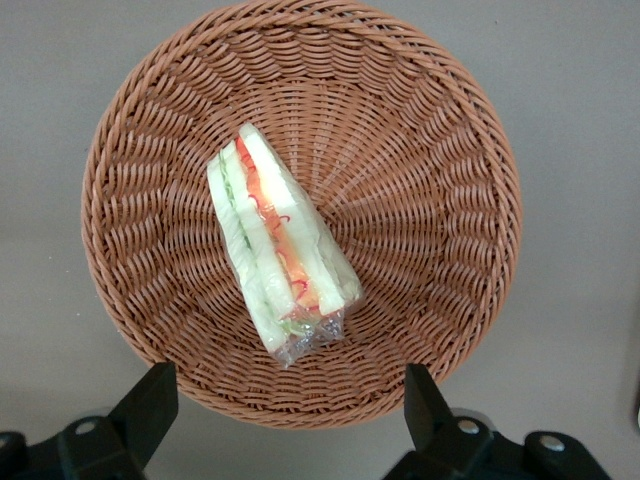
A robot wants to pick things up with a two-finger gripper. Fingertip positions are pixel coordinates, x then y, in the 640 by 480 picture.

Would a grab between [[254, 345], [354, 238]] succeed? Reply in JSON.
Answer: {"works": true}

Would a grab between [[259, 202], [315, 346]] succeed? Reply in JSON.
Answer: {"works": false, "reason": "slips"}

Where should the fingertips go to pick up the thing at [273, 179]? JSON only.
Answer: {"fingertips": [[222, 312], [359, 240]]}

